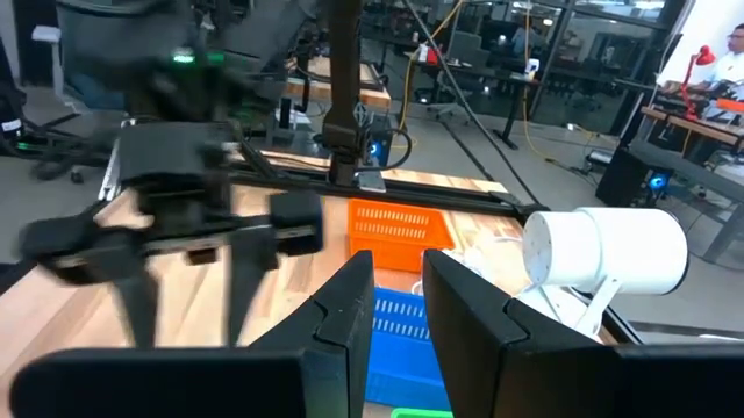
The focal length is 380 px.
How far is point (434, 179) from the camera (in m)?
0.891
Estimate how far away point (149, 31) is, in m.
0.234
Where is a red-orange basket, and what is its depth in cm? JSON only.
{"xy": [409, 225], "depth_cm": 62.9}
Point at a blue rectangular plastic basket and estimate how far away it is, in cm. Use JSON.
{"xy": [393, 344], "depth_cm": 42.5}
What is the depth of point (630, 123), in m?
3.527
